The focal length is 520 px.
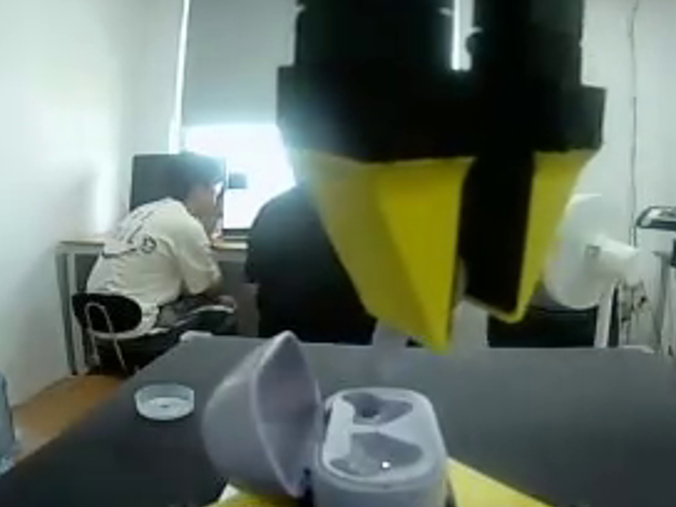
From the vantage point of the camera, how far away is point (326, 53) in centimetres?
6.9

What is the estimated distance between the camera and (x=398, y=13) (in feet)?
0.22

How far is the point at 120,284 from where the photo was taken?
5.582 ft

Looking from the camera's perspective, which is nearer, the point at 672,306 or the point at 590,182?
the point at 672,306

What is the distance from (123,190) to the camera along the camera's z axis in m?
2.80

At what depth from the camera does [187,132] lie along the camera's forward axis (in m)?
2.86

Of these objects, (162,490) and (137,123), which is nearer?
(162,490)

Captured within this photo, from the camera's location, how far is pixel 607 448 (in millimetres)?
390

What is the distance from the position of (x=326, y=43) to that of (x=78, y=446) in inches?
17.26

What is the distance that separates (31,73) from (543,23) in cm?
250.9

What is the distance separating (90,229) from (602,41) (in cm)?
297.9

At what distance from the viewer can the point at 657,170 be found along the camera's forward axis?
2.53 metres

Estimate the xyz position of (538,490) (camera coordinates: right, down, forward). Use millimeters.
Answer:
(145, 174, 335)

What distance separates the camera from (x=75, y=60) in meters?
2.28

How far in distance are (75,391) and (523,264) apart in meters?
2.55

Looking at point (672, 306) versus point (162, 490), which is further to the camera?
point (672, 306)

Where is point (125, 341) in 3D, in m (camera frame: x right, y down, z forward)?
(-0.732, 0.297, 1.675)

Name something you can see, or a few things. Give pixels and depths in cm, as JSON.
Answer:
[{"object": "earbud case", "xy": [379, 495], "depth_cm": 7.9}]
